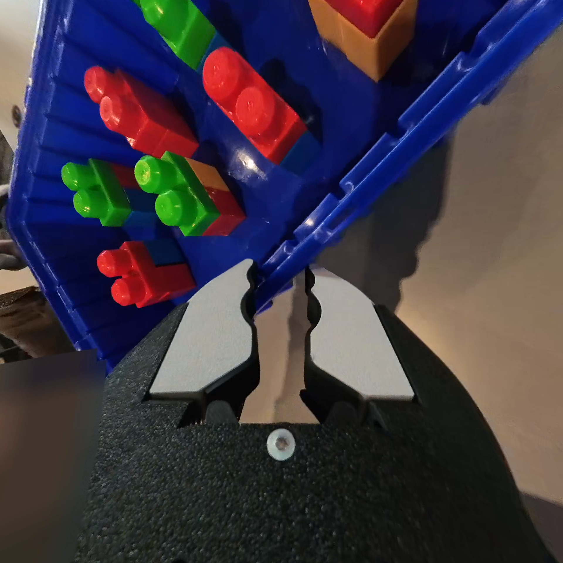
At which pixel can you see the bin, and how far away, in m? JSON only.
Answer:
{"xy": [396, 146], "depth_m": 0.089}

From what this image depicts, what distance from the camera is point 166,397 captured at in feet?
0.201

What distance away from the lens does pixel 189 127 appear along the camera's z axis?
235mm

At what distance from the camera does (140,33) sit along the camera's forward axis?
7.75 inches

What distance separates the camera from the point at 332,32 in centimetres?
15.4

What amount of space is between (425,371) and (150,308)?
30.1 centimetres

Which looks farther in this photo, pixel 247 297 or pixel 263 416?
pixel 263 416

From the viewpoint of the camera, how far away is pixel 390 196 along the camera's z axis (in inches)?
7.18

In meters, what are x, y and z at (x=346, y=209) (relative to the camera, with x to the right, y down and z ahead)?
(0.029, -0.032, 0.103)

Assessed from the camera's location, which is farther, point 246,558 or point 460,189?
point 460,189

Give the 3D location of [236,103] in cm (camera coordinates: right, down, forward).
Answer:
(-2.7, -10.6, 14.1)

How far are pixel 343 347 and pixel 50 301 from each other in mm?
313

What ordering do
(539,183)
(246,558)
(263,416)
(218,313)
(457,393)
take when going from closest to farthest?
1. (246,558)
2. (457,393)
3. (218,313)
4. (539,183)
5. (263,416)

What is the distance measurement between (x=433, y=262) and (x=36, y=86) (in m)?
0.342

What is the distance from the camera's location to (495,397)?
173 mm

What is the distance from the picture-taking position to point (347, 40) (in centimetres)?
14.7

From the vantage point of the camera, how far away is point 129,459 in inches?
1.92

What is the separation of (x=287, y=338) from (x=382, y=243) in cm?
12.9
